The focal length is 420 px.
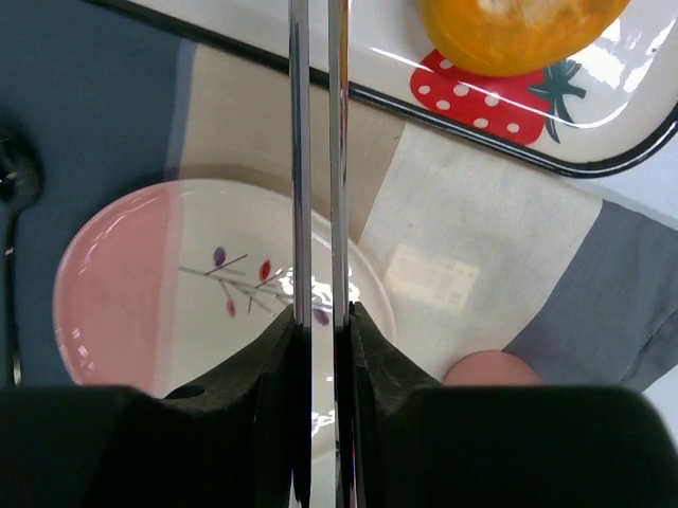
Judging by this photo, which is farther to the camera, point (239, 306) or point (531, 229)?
point (239, 306)

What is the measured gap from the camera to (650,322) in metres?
0.242

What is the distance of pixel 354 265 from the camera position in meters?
0.234

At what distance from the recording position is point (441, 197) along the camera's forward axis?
22.3cm

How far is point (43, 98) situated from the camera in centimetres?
21.0

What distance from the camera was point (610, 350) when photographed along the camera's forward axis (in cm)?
25.0

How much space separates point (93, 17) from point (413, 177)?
17.1 centimetres

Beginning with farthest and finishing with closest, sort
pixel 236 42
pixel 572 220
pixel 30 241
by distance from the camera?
pixel 30 241
pixel 572 220
pixel 236 42

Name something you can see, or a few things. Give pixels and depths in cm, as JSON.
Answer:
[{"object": "donut", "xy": [518, 26], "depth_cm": 16.6}]

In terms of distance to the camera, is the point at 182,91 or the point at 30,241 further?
the point at 30,241

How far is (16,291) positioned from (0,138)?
3.95 inches

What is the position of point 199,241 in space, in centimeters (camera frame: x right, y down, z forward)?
(-7.9, -0.9, 23.5)

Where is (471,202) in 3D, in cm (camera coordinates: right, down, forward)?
(7.0, -2.9, 22.3)

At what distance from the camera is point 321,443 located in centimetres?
28.7

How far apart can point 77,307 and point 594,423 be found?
0.283 metres

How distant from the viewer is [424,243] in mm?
234

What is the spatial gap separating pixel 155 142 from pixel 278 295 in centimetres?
10.6

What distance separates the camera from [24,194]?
8.83 inches
